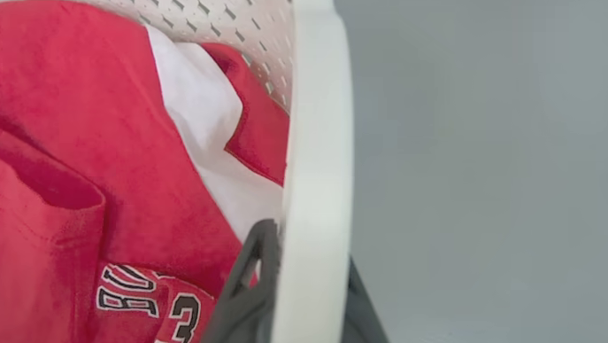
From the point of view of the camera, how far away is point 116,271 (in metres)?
0.152

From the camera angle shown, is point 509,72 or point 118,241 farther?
point 509,72

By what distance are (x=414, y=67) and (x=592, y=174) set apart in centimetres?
10.8

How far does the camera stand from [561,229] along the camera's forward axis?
22.8cm

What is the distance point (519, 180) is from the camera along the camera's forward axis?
23.5 centimetres

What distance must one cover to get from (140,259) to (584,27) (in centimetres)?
25.8

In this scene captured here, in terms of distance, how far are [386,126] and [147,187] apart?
0.140 meters

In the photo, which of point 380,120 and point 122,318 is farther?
point 380,120

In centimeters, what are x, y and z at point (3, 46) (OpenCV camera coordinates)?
(-12.2, -5.1, 17.2)

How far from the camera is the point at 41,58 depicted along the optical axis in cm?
17.2

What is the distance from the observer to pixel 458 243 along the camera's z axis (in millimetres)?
231

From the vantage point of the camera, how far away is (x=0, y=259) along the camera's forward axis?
0.492 ft

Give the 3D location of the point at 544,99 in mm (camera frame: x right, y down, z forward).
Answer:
(130, -39, 242)

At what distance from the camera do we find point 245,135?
0.170 m

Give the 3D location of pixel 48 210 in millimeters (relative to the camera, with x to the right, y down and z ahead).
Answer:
(-88, 13, 146)

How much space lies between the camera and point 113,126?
164 mm

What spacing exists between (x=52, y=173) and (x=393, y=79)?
18.0 cm

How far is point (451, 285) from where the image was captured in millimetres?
226

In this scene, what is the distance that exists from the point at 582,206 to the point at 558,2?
0.380 ft

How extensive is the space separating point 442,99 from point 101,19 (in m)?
0.177

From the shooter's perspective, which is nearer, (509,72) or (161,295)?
(161,295)
